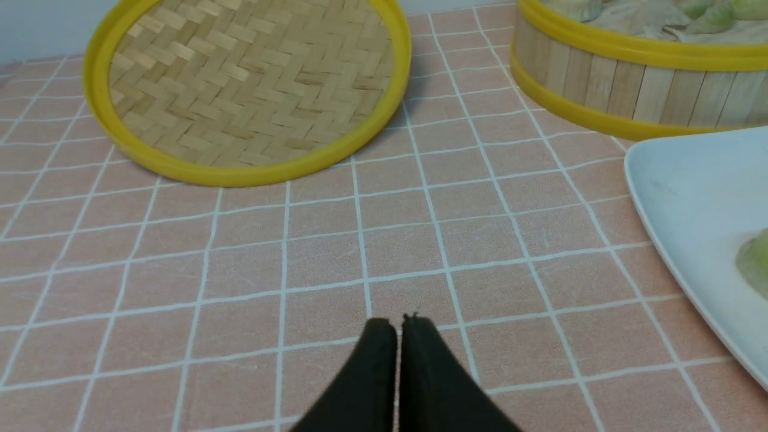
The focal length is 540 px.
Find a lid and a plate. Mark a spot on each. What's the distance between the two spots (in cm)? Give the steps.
Lid: at (246, 90), depth: about 45.4 cm
Plate: at (690, 192), depth: about 33.5 cm
Difference across the image: about 31.7 cm
Depth difference = 45.4 - 33.5 = 11.9 cm
Straight-line distance = sqrt(difference across the image^2 + depth difference^2) = sqrt(31.7^2 + 11.9^2) = 33.9 cm
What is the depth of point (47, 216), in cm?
37.6
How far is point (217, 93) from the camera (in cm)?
44.8
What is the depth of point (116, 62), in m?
0.446
